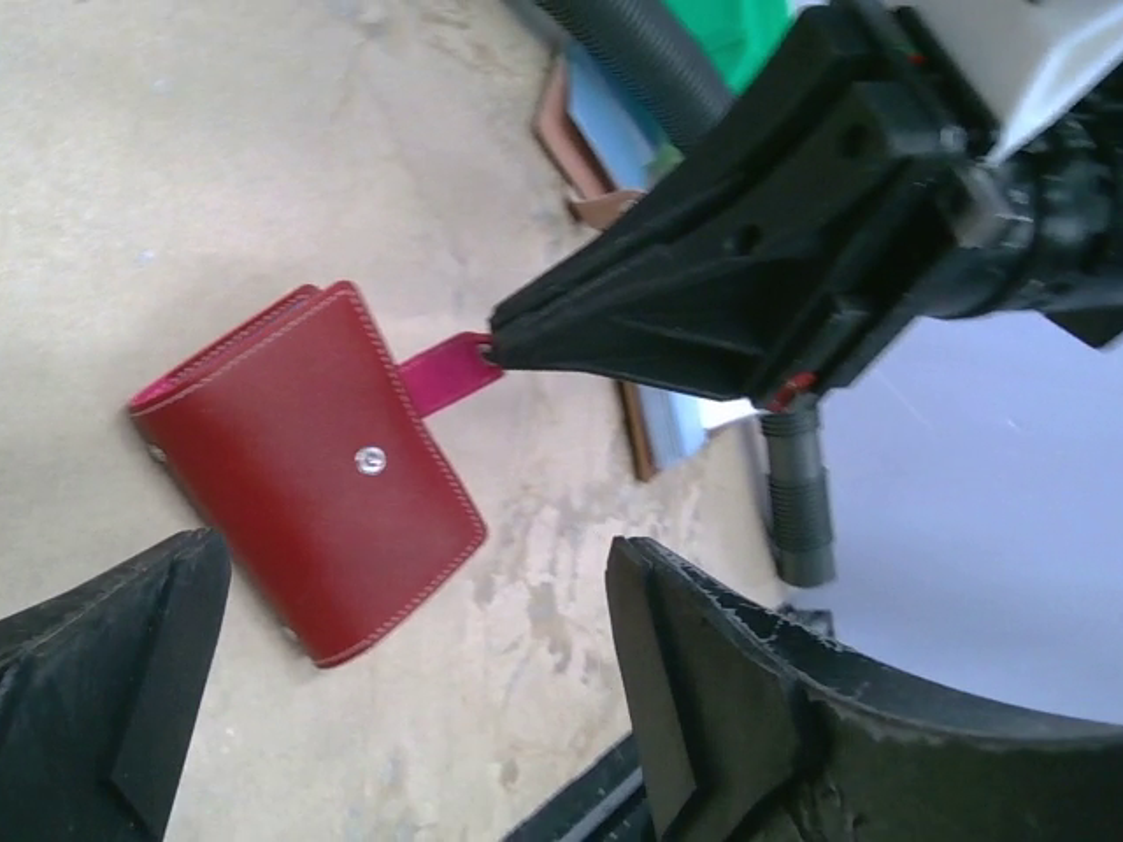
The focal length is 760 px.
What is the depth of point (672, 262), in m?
0.205
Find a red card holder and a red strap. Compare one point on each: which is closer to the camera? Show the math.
Red card holder: pixel (281, 425), depth ~ 22.1 cm
Red strap: pixel (451, 369), depth ~ 24.8 cm
Depths: 22.1 < 24.8
Answer: red card holder
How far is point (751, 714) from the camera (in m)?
0.082
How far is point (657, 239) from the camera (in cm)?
21.6
